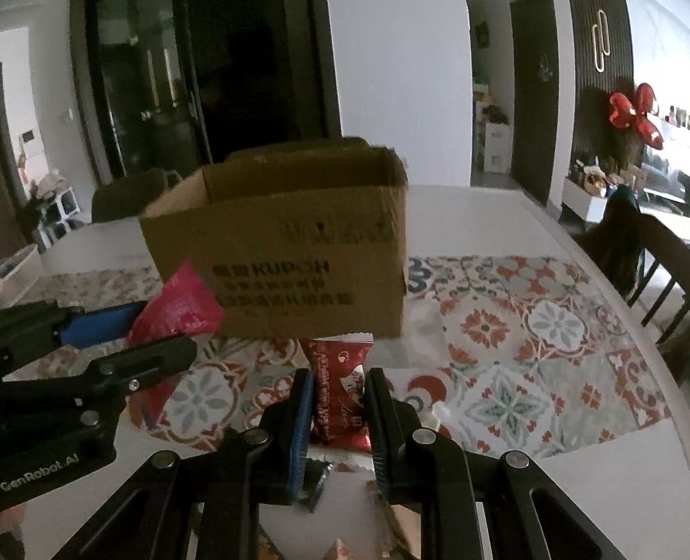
Is it pixel [531, 241] or the small red wrapped sweet at [339, 390] that's closer to the camera?
small red wrapped sweet at [339, 390]

Is it pixel [225, 370] or pixel [346, 55] that's closer to the camera?
pixel [225, 370]

Is it pixel [389, 555] or pixel [253, 216] that's closer to the camera?
pixel [389, 555]

